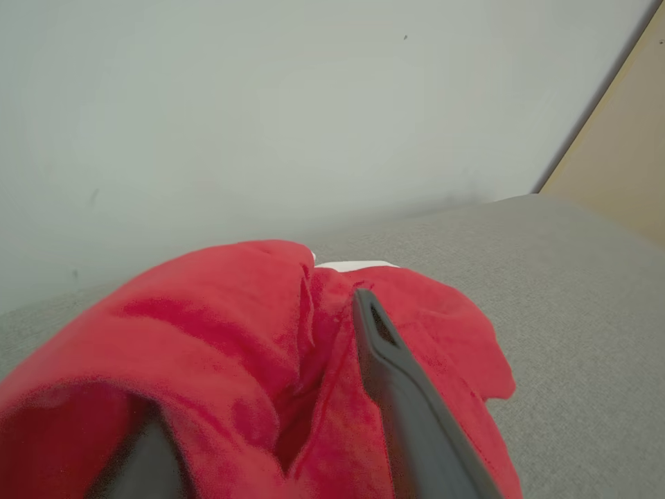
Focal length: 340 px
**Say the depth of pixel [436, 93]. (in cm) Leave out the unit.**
48.2

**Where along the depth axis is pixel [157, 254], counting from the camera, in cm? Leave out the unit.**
38.0

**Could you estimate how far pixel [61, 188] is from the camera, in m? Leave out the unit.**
0.284

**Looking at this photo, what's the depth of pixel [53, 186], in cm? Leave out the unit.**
27.9

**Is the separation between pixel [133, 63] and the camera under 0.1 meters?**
no

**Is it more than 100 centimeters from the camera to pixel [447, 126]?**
no

